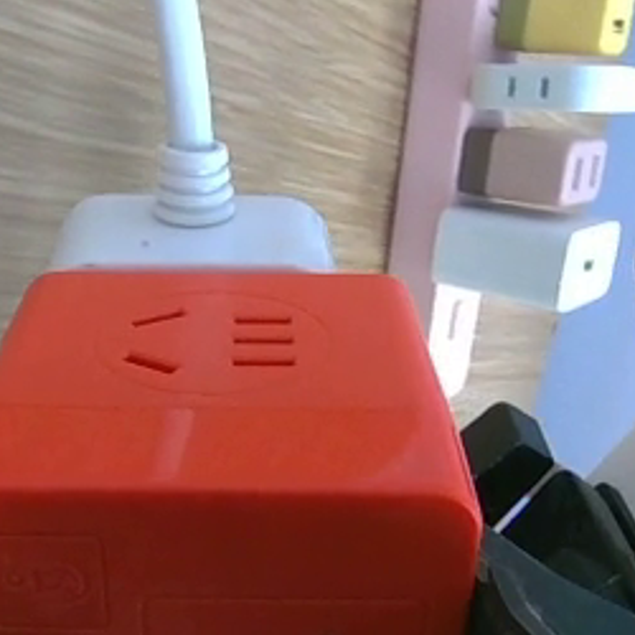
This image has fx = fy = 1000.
[request] In a left-to-right mirrored copy of this picture, which half holds the white adapter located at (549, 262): left or right? Answer in JSON.
[reply] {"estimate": "left"}
[request] Scanning sideways across the image, starting from which edge, left or right, would the white adapter turn up later? Answer in JSON.
[reply] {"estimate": "left"}
